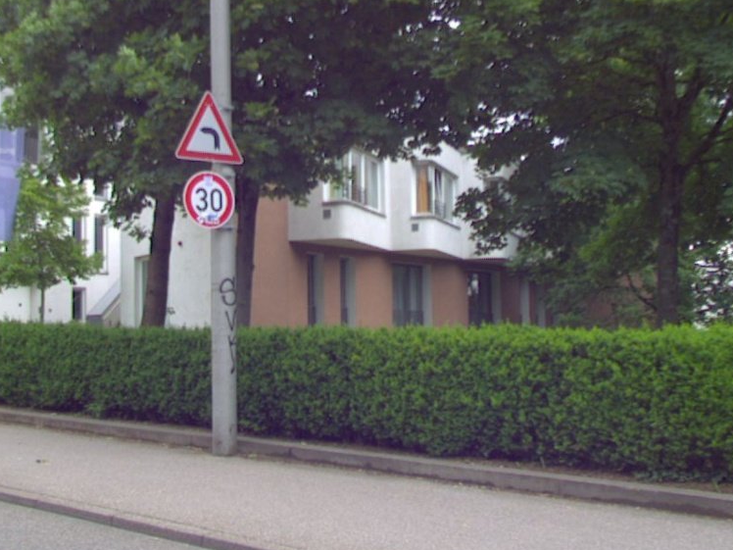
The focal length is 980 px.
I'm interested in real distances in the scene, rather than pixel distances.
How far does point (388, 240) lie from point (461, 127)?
17401mm

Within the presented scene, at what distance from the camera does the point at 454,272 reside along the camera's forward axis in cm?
3375

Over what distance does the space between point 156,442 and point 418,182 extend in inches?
798

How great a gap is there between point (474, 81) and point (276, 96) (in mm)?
2499

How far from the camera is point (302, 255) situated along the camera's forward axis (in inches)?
1078

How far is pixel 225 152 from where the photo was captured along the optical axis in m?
10.5

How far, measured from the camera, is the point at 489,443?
929 cm

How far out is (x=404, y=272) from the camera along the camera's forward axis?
32.4 meters

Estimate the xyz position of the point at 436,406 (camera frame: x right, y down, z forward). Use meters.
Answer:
(0.66, 1.23, 9.53)

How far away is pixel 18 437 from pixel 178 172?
150 inches

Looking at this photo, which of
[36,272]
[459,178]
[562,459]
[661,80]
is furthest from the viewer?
[459,178]

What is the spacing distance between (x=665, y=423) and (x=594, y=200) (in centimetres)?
554

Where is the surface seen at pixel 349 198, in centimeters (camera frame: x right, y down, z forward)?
(-53, -207, 2733)

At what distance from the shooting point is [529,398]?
8947mm

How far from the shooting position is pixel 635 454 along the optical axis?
841 centimetres

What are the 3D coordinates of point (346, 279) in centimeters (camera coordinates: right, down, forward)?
(-66, 16, 2950)

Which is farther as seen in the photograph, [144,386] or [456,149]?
[456,149]

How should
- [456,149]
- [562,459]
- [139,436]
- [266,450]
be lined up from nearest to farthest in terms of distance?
[562,459]
[266,450]
[139,436]
[456,149]

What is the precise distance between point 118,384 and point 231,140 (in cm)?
377

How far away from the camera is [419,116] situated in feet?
45.0

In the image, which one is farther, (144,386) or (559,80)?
(559,80)

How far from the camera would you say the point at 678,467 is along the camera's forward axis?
27.4 feet

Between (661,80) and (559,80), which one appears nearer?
(559,80)
